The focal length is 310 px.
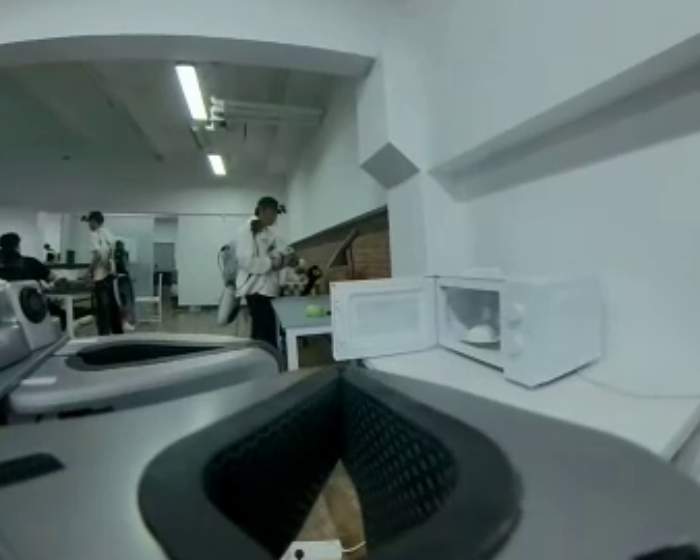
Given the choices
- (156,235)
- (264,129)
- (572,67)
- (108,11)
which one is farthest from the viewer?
(156,235)

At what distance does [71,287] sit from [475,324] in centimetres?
398.3

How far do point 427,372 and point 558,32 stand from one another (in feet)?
3.397

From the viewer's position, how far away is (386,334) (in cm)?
104.1

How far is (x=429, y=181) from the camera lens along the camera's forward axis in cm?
138.5

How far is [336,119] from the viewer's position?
288.8 centimetres

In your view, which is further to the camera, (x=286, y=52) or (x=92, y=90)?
(x=92, y=90)

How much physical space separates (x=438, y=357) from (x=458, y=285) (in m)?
0.242

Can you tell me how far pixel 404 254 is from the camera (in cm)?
161.0

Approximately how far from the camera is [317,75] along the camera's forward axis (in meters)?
2.959

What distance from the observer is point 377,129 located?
1437 millimetres

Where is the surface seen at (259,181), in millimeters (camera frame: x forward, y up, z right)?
(5014, 1641, -1546)

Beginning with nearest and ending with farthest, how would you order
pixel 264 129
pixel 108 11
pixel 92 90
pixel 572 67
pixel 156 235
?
pixel 572 67 < pixel 108 11 < pixel 92 90 < pixel 264 129 < pixel 156 235

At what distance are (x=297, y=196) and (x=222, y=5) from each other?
12.004 ft

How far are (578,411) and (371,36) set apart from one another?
71.22 inches

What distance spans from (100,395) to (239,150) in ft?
17.667

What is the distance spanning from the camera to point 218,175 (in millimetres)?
4834

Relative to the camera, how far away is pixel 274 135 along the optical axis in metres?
4.292

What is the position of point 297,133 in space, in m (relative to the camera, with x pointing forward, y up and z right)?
(4.145, 2.088, -0.774)

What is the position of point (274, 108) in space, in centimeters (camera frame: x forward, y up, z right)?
(314.2, 191.3, -87.2)

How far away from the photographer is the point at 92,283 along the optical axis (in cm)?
311.7

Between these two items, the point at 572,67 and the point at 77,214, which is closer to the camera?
the point at 572,67

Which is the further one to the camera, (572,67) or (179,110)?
(179,110)
